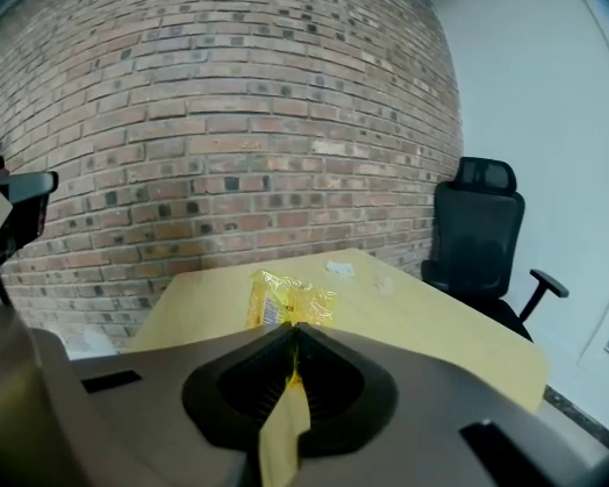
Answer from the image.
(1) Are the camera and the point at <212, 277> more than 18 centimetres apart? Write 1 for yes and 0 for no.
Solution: 1
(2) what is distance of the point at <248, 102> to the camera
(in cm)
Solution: About 40.5 centimetres.
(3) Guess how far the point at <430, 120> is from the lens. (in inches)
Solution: About 26.0 inches.
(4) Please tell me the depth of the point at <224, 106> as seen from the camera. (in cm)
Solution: About 38.6 centimetres.
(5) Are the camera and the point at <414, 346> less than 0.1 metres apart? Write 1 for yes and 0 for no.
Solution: 0
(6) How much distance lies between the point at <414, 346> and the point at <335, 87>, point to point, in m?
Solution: About 0.738 metres.
